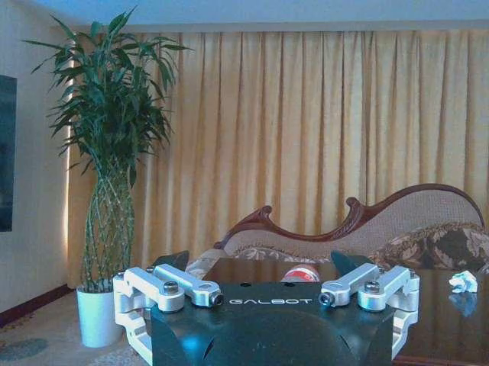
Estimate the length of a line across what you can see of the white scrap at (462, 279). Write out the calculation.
Physical size ≈ 4.2 cm
Edges: (462, 271), (463, 292)
Apparent size = √((463 − 462)² + (292 − 271)²) = 21 px
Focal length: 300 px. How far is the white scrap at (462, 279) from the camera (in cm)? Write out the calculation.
Depth = focal length × physical size / apparent size = 300 × 4.2 / 21 = 60.0 cm
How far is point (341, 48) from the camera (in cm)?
247.2
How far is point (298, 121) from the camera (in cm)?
250.4
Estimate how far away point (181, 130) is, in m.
2.590
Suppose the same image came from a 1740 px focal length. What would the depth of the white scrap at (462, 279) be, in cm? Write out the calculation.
Depth = focal length × physical size / apparent size = 1740 × 4.2 / 21 = 348.0 cm
